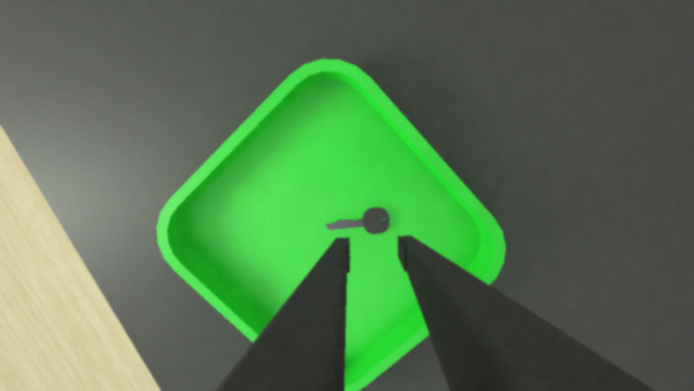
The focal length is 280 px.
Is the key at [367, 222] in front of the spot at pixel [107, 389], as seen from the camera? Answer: Yes
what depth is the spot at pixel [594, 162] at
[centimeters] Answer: Somewhere near 22 centimeters.
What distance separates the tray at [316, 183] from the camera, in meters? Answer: It's 0.23 meters away.
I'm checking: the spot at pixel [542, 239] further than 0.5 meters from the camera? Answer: No
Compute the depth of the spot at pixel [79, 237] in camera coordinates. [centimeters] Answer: It's 24 centimeters away.
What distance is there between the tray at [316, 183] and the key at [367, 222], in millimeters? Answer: Somewhere around 52 millimeters.
